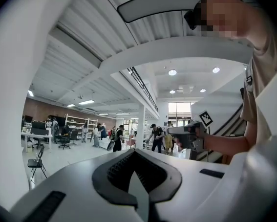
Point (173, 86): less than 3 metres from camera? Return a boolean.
false
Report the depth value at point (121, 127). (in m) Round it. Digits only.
3.1
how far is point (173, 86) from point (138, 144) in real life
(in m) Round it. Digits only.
6.6
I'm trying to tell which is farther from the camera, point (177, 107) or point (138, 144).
point (177, 107)
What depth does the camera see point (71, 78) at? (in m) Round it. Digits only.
1.7
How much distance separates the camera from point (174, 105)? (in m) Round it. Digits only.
8.2
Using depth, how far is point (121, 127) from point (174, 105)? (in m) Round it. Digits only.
7.2
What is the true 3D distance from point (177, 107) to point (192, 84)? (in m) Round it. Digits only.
2.9
